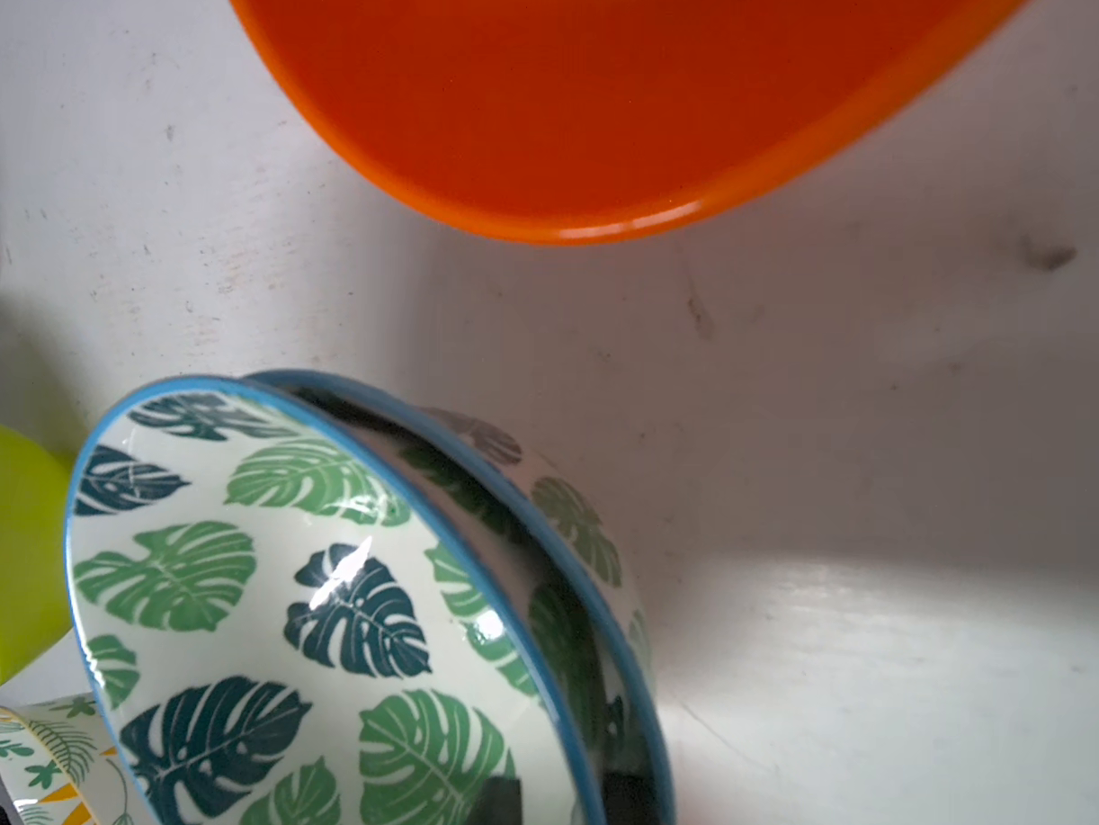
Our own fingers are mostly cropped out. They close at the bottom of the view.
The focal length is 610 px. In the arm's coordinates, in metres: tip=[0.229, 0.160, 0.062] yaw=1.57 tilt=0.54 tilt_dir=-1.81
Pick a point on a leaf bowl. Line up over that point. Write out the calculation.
Leaf bowl: pixel (104, 812)
Spot straight below the gripper: (681, 626)
Gap right in the picture: about -0.212 m
Gap up in the picture: about -0.126 m
Picture right, in the arm's axes = (cos(yaw), sin(yaw)) = (cos(1.57), sin(1.57)) = (0.001, 1.000)
Picture up, in the arm's axes = (-sin(yaw), cos(yaw)) = (-1.000, 0.001)
Move = gap right * picture right + gap up * picture up = -0.212 * (0.001, 1.000) + (-0.126) * (-1.000, 0.001) = (0.126, -0.212) m
New position = tip + move = (0.229, 0.160) + (0.126, -0.212) = (0.355, -0.052) m
Length of the move = sqrt(0.126^2 + (-0.212)^2) = 0.247 m
Lined up before moving (within 0.02 m)? 0.247 >= 0.02, so no
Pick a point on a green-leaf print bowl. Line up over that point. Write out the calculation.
Green-leaf print bowl: pixel (315, 719)
Spot straight below the gripper: (681, 626)
Gap right in the picture: about -0.074 m
Gap up in the picture: about -0.024 m
Picture right, in the arm's axes = (cos(yaw), sin(yaw)) = (cos(1.57), sin(1.57)) = (0.001, 1.000)
Picture up, in the arm's axes = (-sin(yaw), cos(yaw)) = (-1.000, 0.001)
Move = gap right * picture right + gap up * picture up = -0.074 * (0.001, 1.000) + (-0.024) * (-1.000, 0.001) = (0.024, -0.074) m
New position = tip + move = (0.229, 0.160) + (0.024, -0.074) = (0.253, 0.086) m
Length of the move = sqrt(0.024^2 + (-0.074)^2) = 0.078 m
Lined up before moving (within 0.02 m)? 0.078 >= 0.02, so no
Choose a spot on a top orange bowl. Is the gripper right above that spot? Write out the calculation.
Top orange bowl: pixel (567, 85)
Spot straight below the gripper: (681, 626)
Gap right in the picture: about -0.010 m
Gap up in the picture: about 0.097 m
Picture right, in the arm's axes = (cos(yaw), sin(yaw)) = (cos(1.57), sin(1.57)) = (0.001, 1.000)
Picture up, in the arm's axes = (-sin(yaw), cos(yaw)) = (-1.000, 0.001)
Move = gap right * picture right + gap up * picture up = -0.010 * (0.001, 1.000) + 0.097 * (-1.000, 0.001) = (-0.097, -0.010) m
New position = tip + move = (0.229, 0.160) + (-0.097, -0.010) = (0.132, 0.150) m
Length of the move = sqrt((-0.097)^2 + (-0.010)^2) = 0.098 m
Lined up (within 0.02 m)? 0.098 >= 0.02, so no
